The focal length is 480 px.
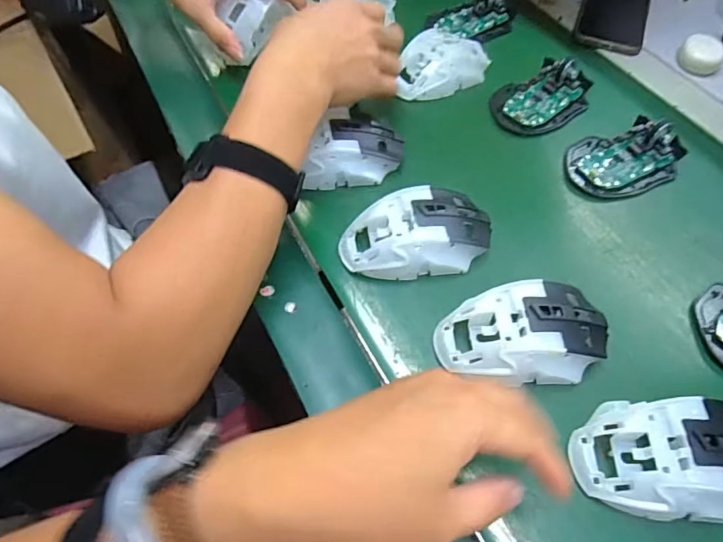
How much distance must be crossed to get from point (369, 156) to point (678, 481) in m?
0.308

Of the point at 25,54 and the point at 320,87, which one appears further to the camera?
the point at 25,54

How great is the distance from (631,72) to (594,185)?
0.658ft

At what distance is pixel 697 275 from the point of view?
34.7cm

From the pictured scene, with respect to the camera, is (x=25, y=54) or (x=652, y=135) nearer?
(x=652, y=135)

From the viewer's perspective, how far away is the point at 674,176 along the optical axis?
1.330 feet

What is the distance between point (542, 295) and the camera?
1.005 feet

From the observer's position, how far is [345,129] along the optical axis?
39.9 centimetres

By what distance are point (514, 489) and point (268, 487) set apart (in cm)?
11.2

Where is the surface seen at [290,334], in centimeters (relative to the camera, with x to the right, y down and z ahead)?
(-4.8, 4.4, 33.2)

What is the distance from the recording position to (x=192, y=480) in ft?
0.604

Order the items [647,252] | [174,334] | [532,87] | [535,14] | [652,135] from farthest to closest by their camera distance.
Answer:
[535,14]
[532,87]
[652,135]
[647,252]
[174,334]

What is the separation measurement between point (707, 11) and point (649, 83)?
0.667ft

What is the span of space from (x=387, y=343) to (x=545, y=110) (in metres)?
0.288

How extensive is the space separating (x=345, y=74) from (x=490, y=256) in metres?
0.177

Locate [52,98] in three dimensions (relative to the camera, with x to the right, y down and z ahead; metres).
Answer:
(-0.310, -0.174, 0.515)

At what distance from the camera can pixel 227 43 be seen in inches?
18.66

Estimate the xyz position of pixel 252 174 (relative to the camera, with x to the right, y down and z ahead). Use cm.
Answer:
(-6.8, -6.1, 31.1)

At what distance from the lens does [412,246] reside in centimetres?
34.0

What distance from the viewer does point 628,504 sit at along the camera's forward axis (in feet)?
0.827

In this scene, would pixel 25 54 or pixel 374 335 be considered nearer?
pixel 374 335

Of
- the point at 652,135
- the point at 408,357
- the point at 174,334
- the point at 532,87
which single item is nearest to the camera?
the point at 174,334

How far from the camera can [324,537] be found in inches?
6.85
